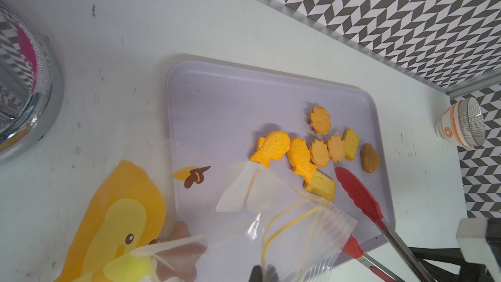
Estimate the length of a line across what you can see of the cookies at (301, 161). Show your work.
True size ~ 6.3 cm
Endpoints: (291, 141), (311, 180)
Apparent size = sqrt((311 - 291)**2 + (180 - 141)**2) = 44 px
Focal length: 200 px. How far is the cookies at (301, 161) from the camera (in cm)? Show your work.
Depth = focal length * true size / apparent size = 200 * 6.3 / 44 = 28.6 cm
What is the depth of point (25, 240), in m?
0.161
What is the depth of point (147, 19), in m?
0.233
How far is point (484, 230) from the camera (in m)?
0.172
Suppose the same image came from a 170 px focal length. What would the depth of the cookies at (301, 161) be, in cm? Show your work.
Depth = focal length * true size / apparent size = 170 * 6.3 / 44 = 24.3 cm
